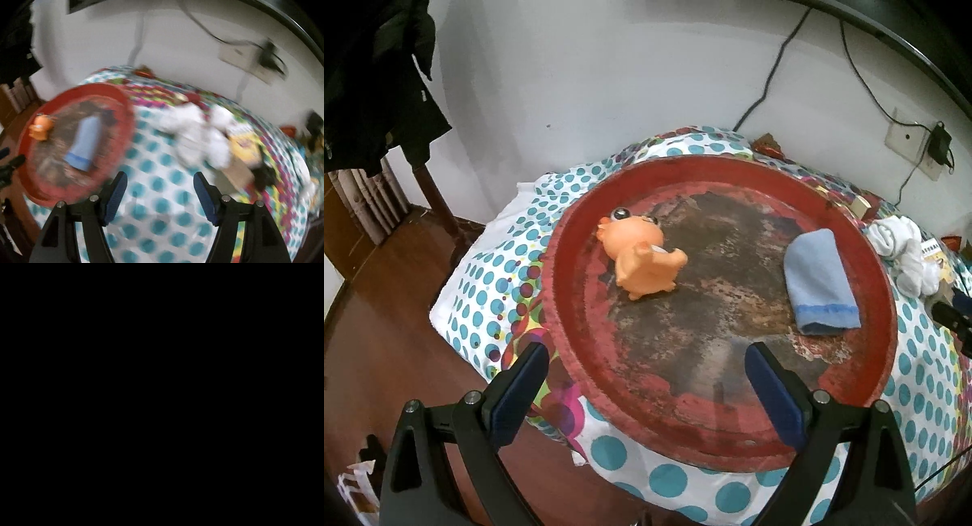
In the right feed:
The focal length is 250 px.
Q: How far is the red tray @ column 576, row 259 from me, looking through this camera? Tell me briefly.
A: Around 8.8 inches.
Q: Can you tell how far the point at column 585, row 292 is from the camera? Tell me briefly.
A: About 8.2 inches.
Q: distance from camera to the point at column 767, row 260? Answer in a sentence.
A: The camera is 9.1 inches from the point at column 767, row 260.
